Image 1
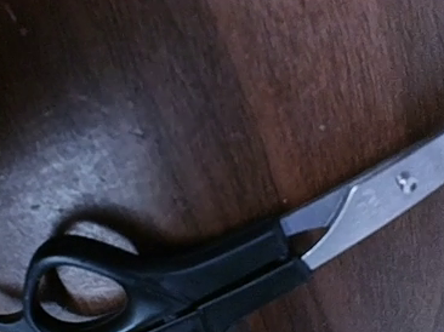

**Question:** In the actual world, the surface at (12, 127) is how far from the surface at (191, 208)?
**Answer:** 40 mm

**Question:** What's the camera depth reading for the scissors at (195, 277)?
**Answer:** 83 mm

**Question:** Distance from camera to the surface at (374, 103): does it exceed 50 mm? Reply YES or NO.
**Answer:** YES

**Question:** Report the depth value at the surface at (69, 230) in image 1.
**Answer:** 83 mm

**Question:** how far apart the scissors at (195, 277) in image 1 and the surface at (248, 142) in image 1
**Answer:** 30 mm

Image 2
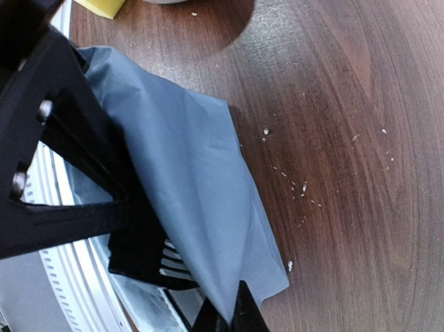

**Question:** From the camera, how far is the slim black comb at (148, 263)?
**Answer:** 87 mm

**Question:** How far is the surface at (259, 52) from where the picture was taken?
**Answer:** 165 mm

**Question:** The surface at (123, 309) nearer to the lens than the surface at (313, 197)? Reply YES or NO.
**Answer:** NO

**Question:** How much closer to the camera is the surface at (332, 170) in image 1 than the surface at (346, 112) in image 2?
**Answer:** 74 mm

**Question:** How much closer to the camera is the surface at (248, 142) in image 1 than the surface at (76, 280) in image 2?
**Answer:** 144 mm

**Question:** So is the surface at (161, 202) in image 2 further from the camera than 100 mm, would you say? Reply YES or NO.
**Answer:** NO

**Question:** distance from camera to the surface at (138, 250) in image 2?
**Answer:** 85 mm

